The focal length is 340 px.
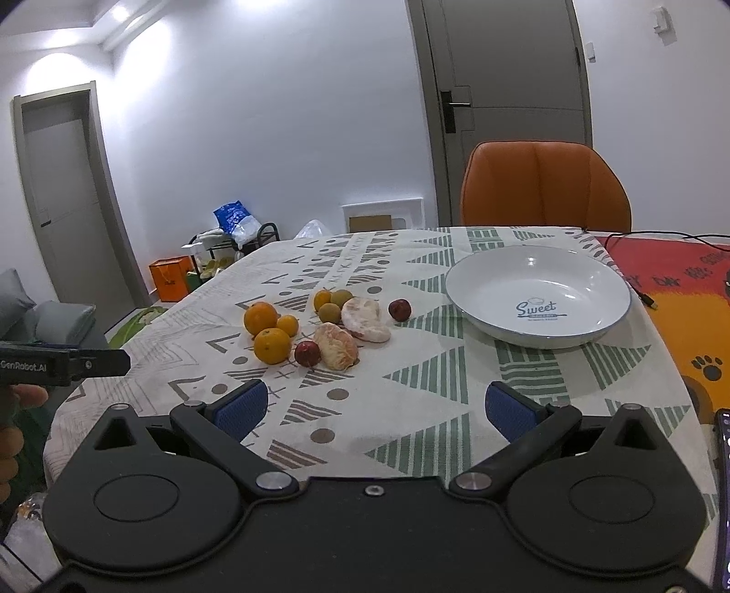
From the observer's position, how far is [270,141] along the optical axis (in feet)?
5.987

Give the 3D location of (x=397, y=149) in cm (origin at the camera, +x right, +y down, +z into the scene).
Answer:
(12.0, -81.2, 169.8)

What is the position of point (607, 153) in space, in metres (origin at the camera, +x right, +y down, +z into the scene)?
(1.119, -0.713, 1.244)

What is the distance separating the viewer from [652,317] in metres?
0.299

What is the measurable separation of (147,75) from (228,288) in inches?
98.78

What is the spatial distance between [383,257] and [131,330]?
2437 millimetres

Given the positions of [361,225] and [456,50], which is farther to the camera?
[361,225]

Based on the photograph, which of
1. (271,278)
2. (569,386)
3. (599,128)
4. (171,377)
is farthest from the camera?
(599,128)

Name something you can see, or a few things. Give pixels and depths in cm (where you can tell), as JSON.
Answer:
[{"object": "empty white bowl", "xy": [539, 294], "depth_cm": 36.9}, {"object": "phone", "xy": [723, 493]}]

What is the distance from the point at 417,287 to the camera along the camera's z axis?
1.418 ft

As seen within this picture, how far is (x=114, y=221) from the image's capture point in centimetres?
210.3

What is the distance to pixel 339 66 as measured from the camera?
1531 mm

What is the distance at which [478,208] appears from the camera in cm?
77.1

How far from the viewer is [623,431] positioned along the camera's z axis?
6.5cm

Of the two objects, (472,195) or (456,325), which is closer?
(456,325)

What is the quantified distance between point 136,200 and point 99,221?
1.236 feet

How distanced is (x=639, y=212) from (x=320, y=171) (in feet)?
5.431

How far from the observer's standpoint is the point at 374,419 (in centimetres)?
25.2
